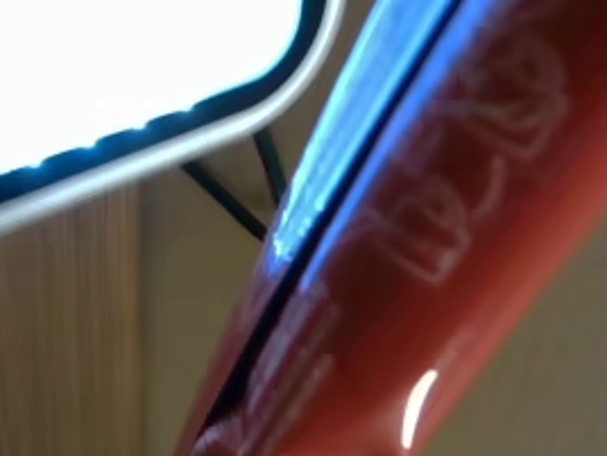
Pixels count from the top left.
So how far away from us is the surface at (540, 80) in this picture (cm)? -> About 5.2 cm
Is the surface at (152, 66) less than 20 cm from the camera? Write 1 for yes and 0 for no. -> 1
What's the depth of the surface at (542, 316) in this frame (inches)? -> About 8.2 in
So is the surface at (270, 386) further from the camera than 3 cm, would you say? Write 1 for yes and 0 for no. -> 1
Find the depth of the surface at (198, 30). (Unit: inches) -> About 4.4 in
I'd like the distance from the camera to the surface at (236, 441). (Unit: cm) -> About 6.1 cm
